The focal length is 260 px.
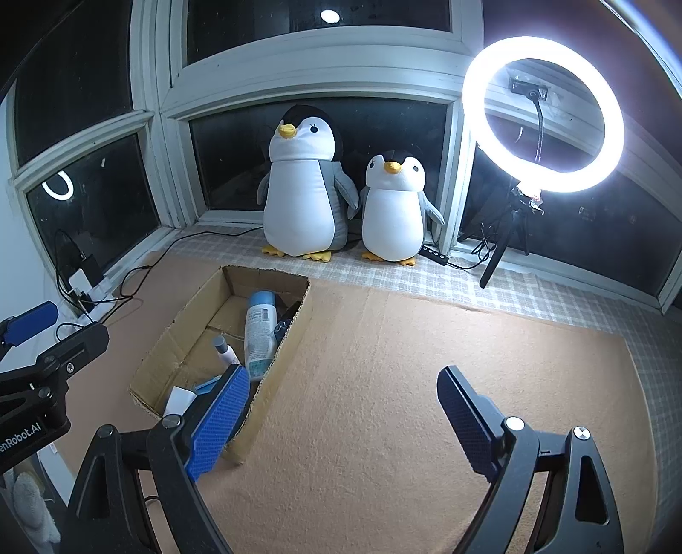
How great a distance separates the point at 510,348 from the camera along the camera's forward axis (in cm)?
34.9

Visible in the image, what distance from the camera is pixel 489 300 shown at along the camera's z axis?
0.43 m

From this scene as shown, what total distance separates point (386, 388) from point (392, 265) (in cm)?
26.5

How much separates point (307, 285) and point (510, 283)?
0.41 m

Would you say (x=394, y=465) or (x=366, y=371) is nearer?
(x=394, y=465)

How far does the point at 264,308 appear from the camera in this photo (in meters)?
0.37

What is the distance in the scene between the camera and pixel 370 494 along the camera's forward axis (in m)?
0.22

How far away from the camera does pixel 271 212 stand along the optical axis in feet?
1.60

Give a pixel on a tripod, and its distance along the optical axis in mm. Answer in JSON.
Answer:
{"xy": [501, 245], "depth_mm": 418}

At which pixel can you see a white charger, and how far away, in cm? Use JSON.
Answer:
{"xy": [178, 399], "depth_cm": 26.1}

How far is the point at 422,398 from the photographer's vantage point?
0.30 metres

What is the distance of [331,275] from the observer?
488 mm

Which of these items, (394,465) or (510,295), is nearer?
(394,465)

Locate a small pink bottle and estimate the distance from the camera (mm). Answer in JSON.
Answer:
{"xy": [226, 350], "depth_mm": 286}

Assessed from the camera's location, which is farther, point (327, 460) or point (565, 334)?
point (565, 334)

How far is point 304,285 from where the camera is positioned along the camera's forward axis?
383mm

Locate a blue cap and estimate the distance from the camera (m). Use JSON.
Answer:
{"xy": [262, 299], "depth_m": 0.379}

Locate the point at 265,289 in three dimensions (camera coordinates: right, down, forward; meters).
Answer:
(-0.124, -0.012, 0.412)

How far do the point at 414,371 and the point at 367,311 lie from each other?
0.13 metres

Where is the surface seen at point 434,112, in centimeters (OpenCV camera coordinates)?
(17.7, -35.3, 39.1)

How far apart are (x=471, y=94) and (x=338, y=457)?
0.50 meters

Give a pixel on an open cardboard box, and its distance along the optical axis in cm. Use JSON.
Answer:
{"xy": [171, 341], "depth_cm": 31.1}
